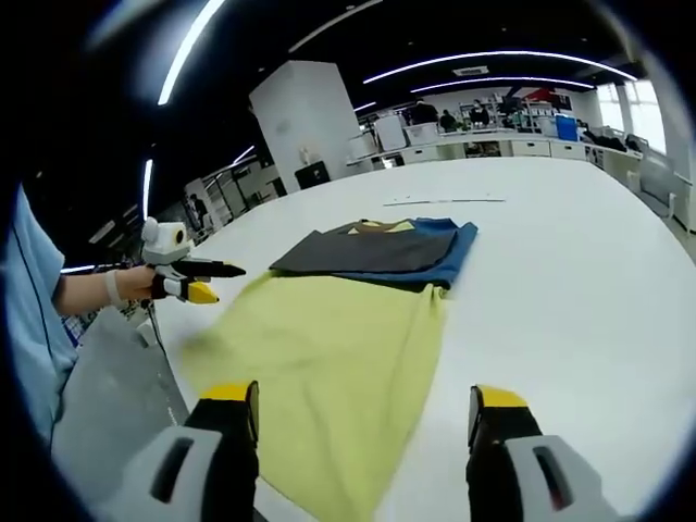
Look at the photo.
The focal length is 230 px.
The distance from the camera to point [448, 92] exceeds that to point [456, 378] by 154.0 inches.
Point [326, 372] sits 7.6 inches from the camera.
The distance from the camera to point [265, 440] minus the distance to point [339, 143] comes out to -97.3 inches.
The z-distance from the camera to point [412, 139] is 77.6 inches.
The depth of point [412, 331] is 7.9 inches.
